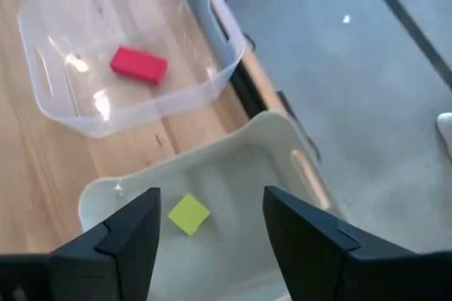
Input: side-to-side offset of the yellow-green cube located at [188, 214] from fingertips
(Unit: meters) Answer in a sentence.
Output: The arm's lateral step to align the jaws with the yellow-green cube located at [188, 214] is 0.011 meters left.
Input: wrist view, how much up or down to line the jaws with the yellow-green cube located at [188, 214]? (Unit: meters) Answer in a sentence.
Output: From the hand camera's perspective, the yellow-green cube located at [188, 214] is offset from the gripper centerline by 0.095 meters down.
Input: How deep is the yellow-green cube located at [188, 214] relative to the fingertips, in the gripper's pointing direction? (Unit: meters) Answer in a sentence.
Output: The forward distance from the fingertips along the gripper's axis to the yellow-green cube located at [188, 214] is 0.131 meters.
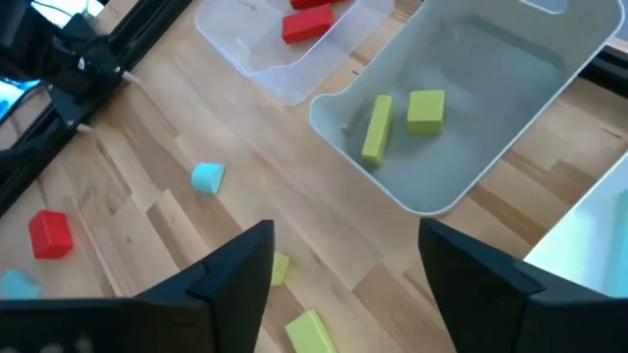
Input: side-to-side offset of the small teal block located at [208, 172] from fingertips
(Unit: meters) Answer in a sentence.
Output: The arm's lateral step to align the jaws with the small teal block located at [208, 172] is 0.141 meters left.
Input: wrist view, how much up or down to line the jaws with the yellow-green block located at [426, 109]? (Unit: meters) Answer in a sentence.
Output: From the hand camera's perspective, the yellow-green block located at [426, 109] is offset from the gripper centerline by 0.013 meters up.
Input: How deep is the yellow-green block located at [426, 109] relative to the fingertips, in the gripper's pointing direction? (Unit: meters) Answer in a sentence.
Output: The forward distance from the fingertips along the gripper's axis to the yellow-green block located at [426, 109] is 0.192 meters.
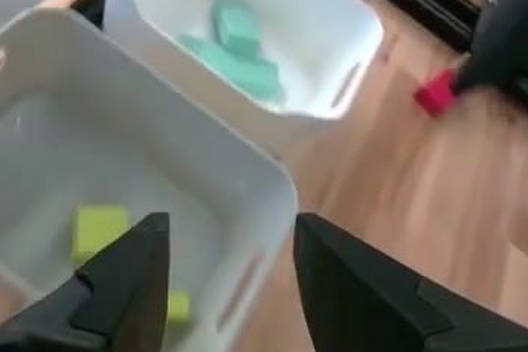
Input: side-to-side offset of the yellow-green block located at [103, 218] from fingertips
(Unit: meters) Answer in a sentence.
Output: The arm's lateral step to align the jaws with the yellow-green block located at [103, 218] is 0.067 meters left.
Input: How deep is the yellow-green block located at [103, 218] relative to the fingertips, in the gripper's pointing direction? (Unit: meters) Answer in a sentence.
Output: The forward distance from the fingertips along the gripper's axis to the yellow-green block located at [103, 218] is 0.171 meters.
